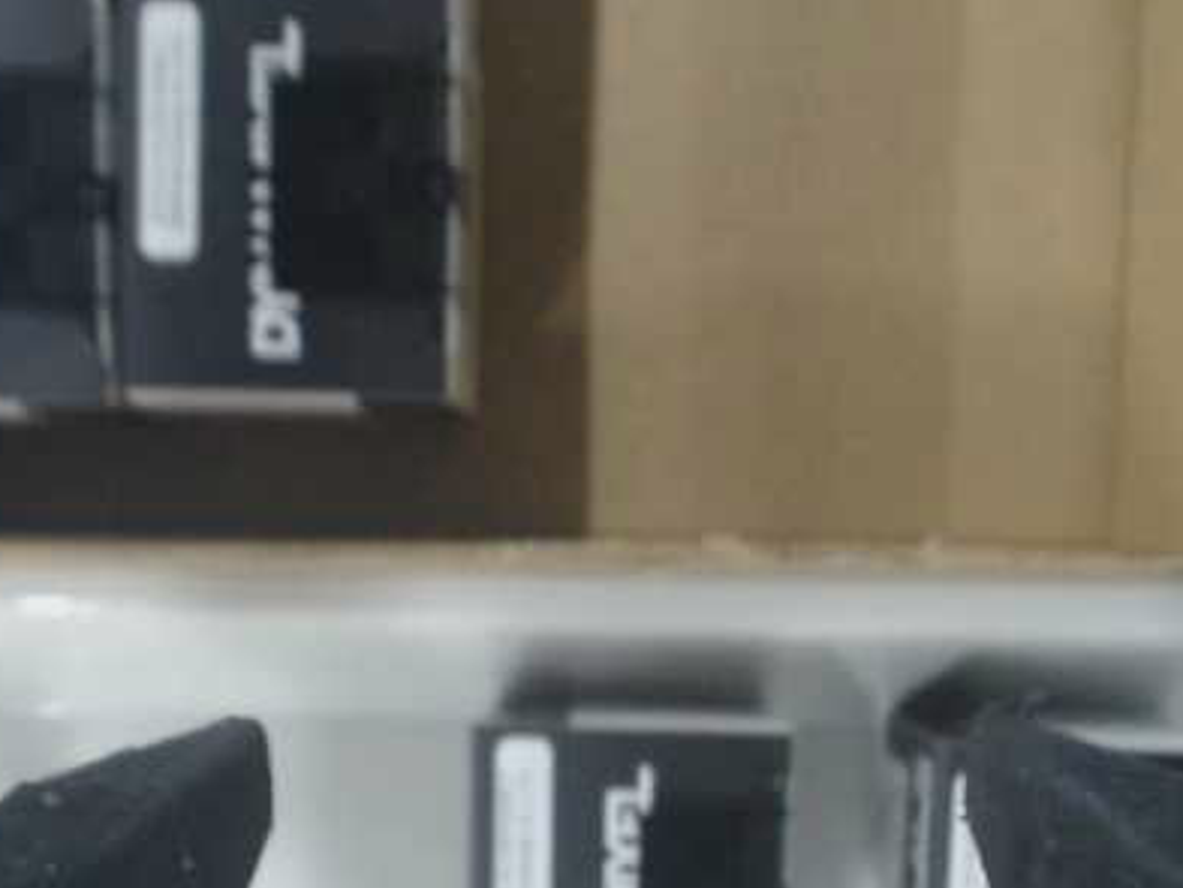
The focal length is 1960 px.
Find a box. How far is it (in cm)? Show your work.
Location: (296, 109)
Edge pixels: (121, 192), (474, 192)
Apparent size = 474 - 121 = 353 px
Actual size ≈ 5.1 cm
Distance from the camera = focal length * actual size / apparent size = 1960 * 5.1 / 353 = 28.3 cm
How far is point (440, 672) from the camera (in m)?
0.332
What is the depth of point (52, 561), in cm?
28.7
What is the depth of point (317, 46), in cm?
28.0
